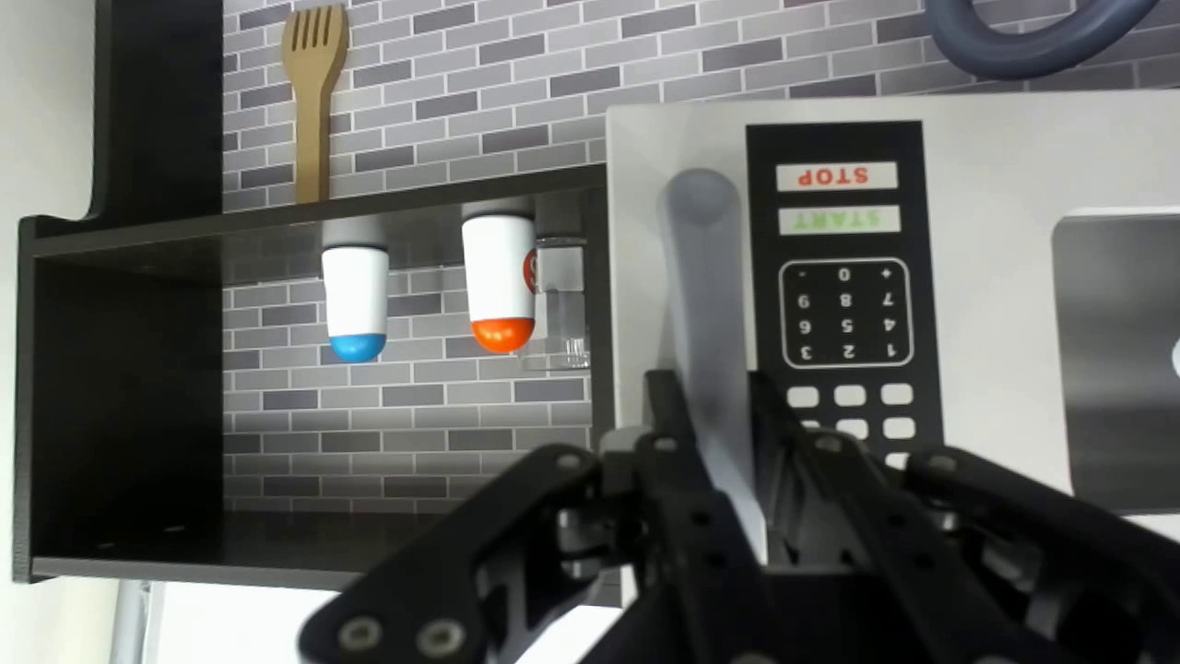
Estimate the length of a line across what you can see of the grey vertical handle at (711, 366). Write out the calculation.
Real size: about 1.6 cm
Edge pixels: (676, 369), (745, 364)
Apparent size = sqrt((745 - 676)^2 + (369 - 364)^2) = 69 px
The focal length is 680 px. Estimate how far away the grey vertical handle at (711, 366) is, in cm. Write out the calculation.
Distance from the camera = focal length * real size / apparent size = 680 * 1.6 / 69 = 15.8 cm
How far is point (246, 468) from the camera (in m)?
0.452
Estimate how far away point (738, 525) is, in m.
0.096
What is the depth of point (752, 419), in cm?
15.8
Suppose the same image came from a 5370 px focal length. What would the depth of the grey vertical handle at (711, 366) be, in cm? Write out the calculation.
Distance from the camera = focal length * real size / apparent size = 5370 * 1.6 / 69 = 124.5 cm
